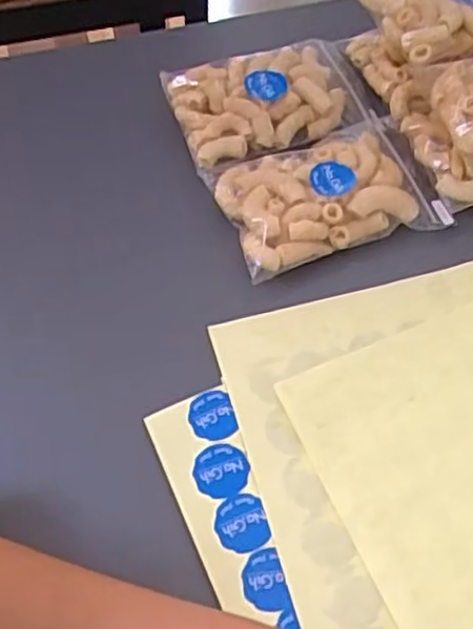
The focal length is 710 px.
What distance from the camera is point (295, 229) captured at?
17.07 inches

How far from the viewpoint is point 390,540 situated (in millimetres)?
353

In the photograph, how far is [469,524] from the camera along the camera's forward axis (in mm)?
359

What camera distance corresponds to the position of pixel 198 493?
1.216 feet

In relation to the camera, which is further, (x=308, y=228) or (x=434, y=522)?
(x=308, y=228)

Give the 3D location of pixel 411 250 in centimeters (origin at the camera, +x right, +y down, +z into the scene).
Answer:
(11.3, -4.1, 45.0)

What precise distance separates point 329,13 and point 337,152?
0.191 meters

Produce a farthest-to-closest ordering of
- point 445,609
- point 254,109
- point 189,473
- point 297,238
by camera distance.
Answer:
point 254,109 → point 297,238 → point 189,473 → point 445,609

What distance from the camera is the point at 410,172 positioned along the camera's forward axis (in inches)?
18.94

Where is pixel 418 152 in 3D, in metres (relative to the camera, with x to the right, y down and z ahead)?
(0.124, -0.110, 0.474)

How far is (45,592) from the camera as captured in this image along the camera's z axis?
0.974 feet

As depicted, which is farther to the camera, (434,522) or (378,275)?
(378,275)

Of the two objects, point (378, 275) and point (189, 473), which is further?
point (378, 275)

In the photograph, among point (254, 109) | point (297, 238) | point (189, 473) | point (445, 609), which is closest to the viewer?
point (445, 609)

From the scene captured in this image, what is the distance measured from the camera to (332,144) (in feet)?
1.533

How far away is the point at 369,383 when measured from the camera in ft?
1.318

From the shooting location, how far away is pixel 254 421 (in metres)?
0.391

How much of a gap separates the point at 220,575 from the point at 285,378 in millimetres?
112

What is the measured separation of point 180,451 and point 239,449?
0.104 ft

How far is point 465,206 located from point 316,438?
0.188 meters

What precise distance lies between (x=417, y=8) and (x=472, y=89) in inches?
2.95

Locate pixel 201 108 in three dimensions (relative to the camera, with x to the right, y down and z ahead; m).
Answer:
(-0.024, -0.143, 0.490)

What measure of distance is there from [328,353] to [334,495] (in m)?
0.084
